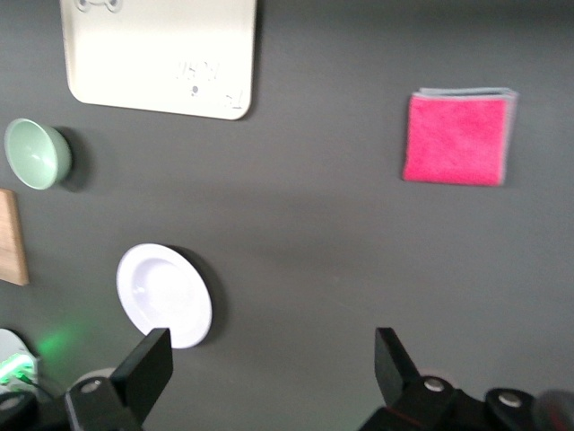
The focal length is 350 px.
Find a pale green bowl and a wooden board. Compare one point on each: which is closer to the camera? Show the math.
Pale green bowl: pixel (39, 154), depth ≈ 70.5 cm
Wooden board: pixel (13, 259), depth ≈ 84.7 cm
Compare the depths: 70.5 < 84.7
Closer: pale green bowl
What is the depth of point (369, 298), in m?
0.56
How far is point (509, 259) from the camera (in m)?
0.47
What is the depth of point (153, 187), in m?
0.66
